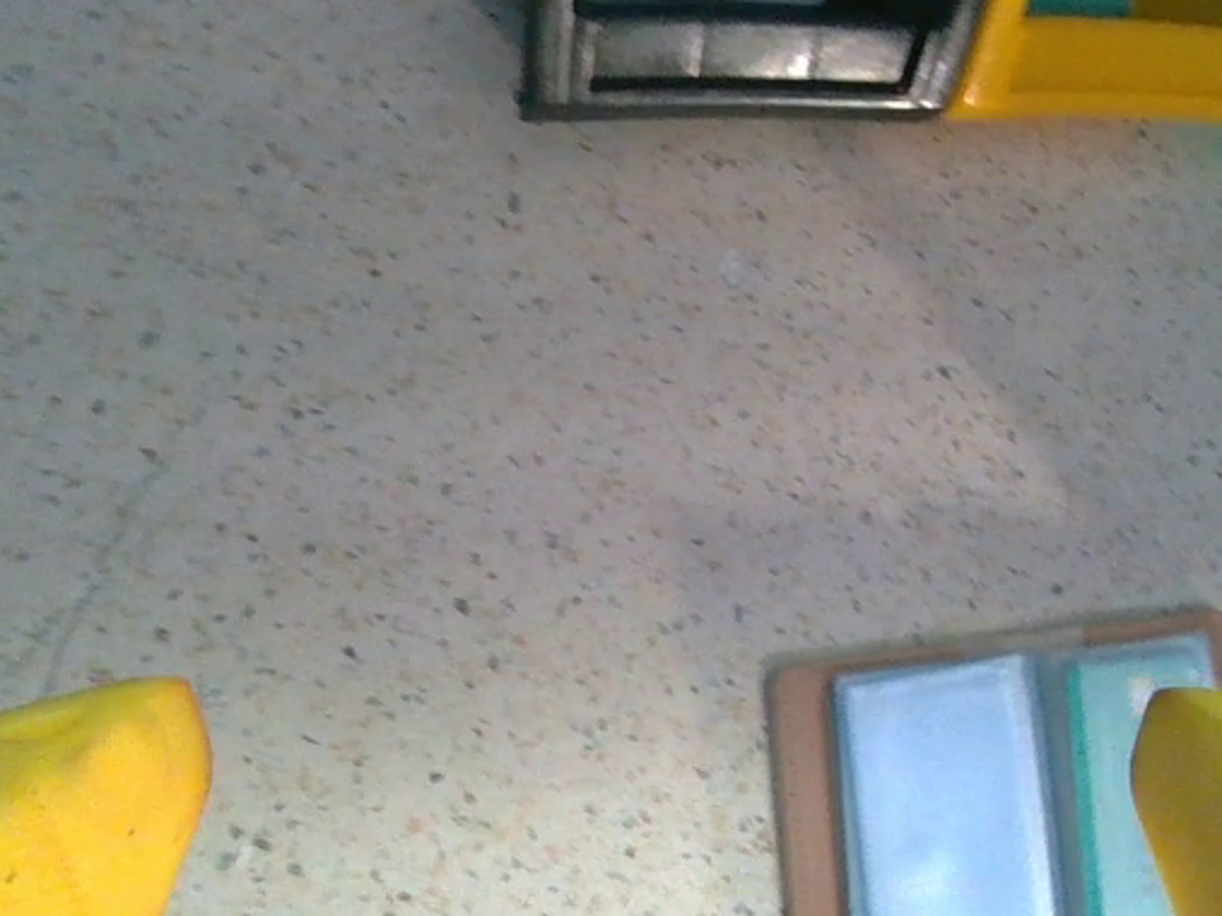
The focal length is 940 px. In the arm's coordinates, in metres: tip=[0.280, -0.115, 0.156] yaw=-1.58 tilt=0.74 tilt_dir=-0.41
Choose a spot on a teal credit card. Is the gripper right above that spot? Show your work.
Teal credit card: pixel (1112, 683)
Where the gripper would land: (466, 639)
Gap right in the picture ≈ 0.184 m
Gap up in the picture ≈ -0.014 m
Picture right, in the arm's axes = (cos(yaw), sin(yaw)) = (cos(-1.58), sin(-1.58)) = (-0.009, -1.000)
Picture up, in the arm's axes = (-sin(yaw), cos(yaw)) = (1.000, -0.009)
Move = gap right × picture right + gap up × picture up = 0.184 × (-0.009, -1.000) + (-0.014) × (1.000, -0.009) = (-0.016, -0.184) m
Target = tip + move = (0.280, -0.115) + (-0.016, -0.184) = (0.264, -0.299) m
Length of the move = √((-0.016)² + (-0.184)²) = 0.185 m
Lined up (within 0.02 m)? 0.185 ≥ 0.02, so no
